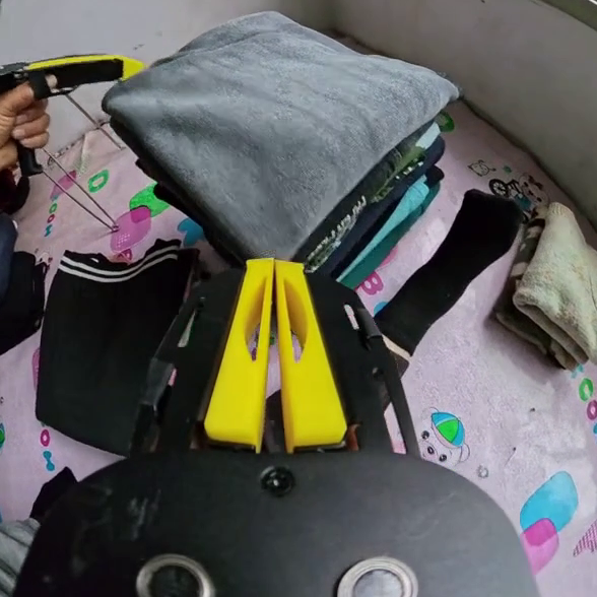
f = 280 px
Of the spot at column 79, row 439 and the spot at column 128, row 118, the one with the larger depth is the spot at column 79, row 439.
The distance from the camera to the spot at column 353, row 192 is 13.5 in.
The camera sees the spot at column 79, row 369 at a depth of 23.1 in.
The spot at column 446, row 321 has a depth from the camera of 25.0 in.
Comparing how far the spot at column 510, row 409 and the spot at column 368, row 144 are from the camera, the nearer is the spot at column 368, row 144.
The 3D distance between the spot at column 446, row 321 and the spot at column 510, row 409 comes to 10.6 in.
